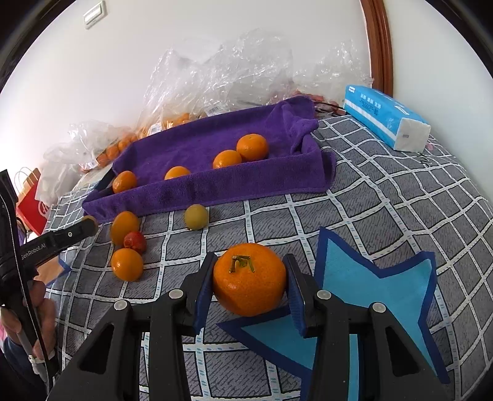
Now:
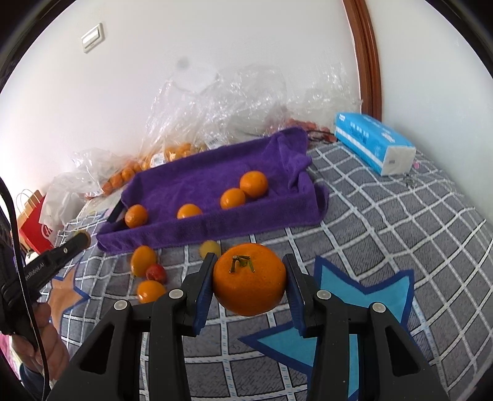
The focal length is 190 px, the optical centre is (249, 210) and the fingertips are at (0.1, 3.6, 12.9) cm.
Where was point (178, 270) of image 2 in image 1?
[159, 239]
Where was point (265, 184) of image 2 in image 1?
[265, 148]
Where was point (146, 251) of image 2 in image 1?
[128, 217]
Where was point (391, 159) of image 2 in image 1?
[405, 132]
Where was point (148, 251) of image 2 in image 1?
[130, 217]
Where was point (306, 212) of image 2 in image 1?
[310, 177]
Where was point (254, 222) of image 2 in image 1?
[249, 186]
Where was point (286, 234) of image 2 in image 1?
[286, 201]
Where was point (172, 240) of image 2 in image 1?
[157, 205]
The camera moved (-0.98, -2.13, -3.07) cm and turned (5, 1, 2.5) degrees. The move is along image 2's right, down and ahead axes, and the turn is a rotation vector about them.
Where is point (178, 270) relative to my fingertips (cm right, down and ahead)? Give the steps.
In image 1: (159, 239)
Lens distortion: small
With the camera's turn undone = (159, 239) rotated by (-5, -1, -2.5) degrees = (155, 261)
Shift in x = 155 − 178 = -23 px
Pixels from centre = 155 − 249 = -94 px
Depth = (focal length × move right − pixels from centre × move ahead) / shift = (190 × (-0.98) − (-94) × (-3.07)) / (-23) = (-186.2 − 288.58) / (-23) = -474.78 / (-23) = 20.6 cm
Right of the camera ≈ -8.5 cm
Down from the camera ≈ 7.2 cm
From the fingertips = (right, down, depth) − fingertips = (-8.5, 7.2, 20.6) − (0.1, 3.6, 12.9) = (-8.6, 3.6, 7.7) cm
Would closing now pinch that exact spot? no
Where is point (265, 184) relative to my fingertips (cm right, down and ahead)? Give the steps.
In image 1: (265, 148)
Lens distortion: too large to triangulate
Depth by eye ≈ 25.8 cm
Right of the camera = (x − centre x) × depth / focal length = (265 − 249) × 25.8 / 190 = 2.2 cm
Down from the camera = (y − centre y) × depth / focal length = (184 − 210) × 25.8 / 190 = -3.5 cm
From the fingertips = (right, down, depth) − fingertips = (2.2, -3.5, 25.8) − (0.1, 3.6, 12.9) = (2.1, -7.1, 12.9) cm
Would closing now pinch that exact spot? no
